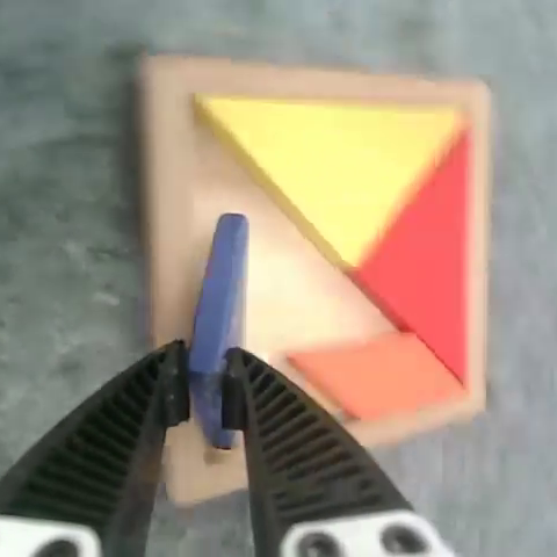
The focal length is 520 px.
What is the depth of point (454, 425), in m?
0.20
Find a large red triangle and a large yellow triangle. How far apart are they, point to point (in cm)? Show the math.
Large red triangle: pixel (412, 275), depth: about 17.2 cm
Large yellow triangle: pixel (340, 167), depth: about 15.5 cm
Difference across the image: about 4.2 cm
Depth difference = 17.2 - 15.5 = 1.7 cm
Distance = sqrt(difference across the image^2 + depth difference^2) = sqrt(4.2^2 + 1.7^2) = 4.5 cm
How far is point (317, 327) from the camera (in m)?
0.17
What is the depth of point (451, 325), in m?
0.18
